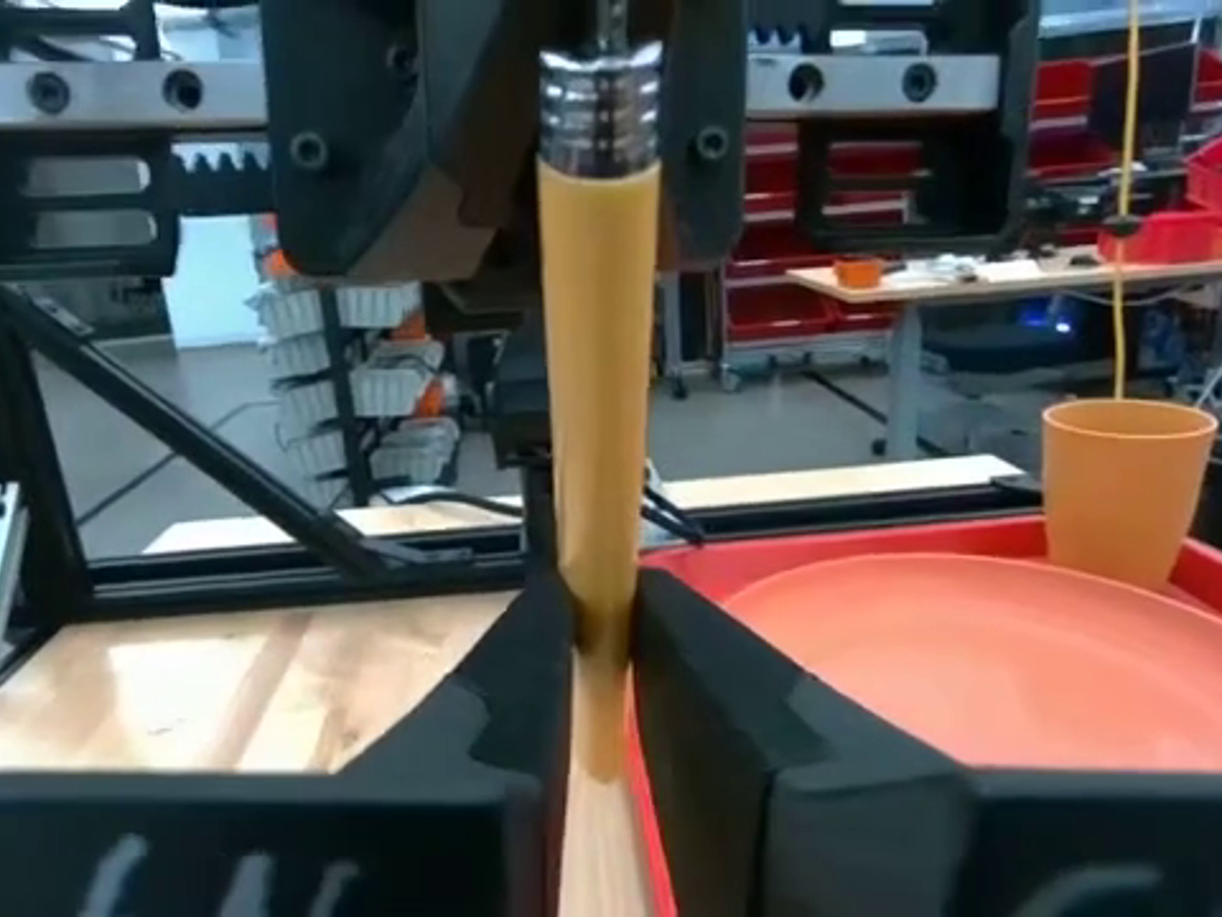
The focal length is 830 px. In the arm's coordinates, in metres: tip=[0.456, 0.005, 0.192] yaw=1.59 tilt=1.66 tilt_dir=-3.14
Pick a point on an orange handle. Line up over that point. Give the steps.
Orange handle: pixel (596, 548)
Where the gripper would land: (589, 603)
Offset right in the image ~ 0.000 m
Offset up in the image ~ -0.015 m (measured parallel to the ground, though from here the point appears above the landing spot)
Image right, in the arm's axes = (cos(yaw), sin(yaw)) = (cos(1.59), sin(1.59)) = (-0.019, 1.000)
Image up, in the arm's axes = (-sin(yaw), cos(yaw)) = (-1.000, -0.019)
Move = offset right * image right + offset up * image up = 0.000 * (-0.019, 1.000) + (-0.015) * (-1.000, -0.019) = (0.015, 0.000) m
Target = tip + move = (0.456, 0.005) + (0.015, 0.000) = (0.471, 0.005) m
Distance to move = sqrt(0.015**2 + 0.000**2) = 0.015 m
Lined up already (within 0.02 m)? 0.015 < 0.02, so yes
